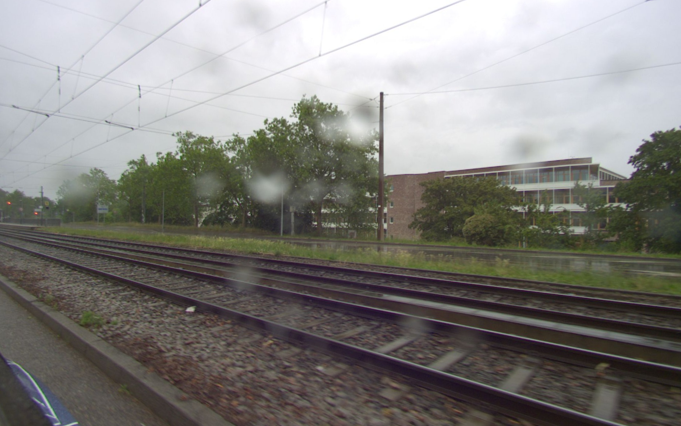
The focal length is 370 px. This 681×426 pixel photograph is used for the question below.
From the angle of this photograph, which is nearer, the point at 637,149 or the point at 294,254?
the point at 294,254

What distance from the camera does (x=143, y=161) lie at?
59856 mm

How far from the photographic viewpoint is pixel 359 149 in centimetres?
3509

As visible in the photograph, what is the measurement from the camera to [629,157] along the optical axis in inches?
1236

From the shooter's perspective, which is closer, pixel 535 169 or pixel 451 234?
pixel 451 234

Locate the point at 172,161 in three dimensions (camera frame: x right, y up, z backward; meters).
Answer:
(-27.73, 8.24, -59.80)

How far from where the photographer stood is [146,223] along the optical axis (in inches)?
2980

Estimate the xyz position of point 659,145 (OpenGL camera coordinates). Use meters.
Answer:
(25.48, 5.22, -29.93)

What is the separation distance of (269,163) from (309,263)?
25641 millimetres

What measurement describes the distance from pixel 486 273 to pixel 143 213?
7999cm

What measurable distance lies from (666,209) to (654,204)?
0.75m

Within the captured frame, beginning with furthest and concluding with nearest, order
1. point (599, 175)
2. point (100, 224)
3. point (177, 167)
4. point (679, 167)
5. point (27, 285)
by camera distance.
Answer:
1. point (100, 224)
2. point (599, 175)
3. point (177, 167)
4. point (679, 167)
5. point (27, 285)

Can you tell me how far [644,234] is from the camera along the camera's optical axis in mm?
30501

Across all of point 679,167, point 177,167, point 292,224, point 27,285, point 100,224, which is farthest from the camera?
point 100,224

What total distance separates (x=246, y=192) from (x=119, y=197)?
130 ft

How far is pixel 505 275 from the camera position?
28.1 ft

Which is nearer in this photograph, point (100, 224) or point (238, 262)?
point (238, 262)

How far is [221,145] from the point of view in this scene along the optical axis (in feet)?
147

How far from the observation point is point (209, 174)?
1627 inches

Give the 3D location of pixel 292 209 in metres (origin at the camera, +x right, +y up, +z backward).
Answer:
(-5.78, 0.46, -43.71)

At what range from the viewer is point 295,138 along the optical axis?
136ft

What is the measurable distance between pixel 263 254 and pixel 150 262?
3.96 m

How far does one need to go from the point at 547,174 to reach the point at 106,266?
259 feet
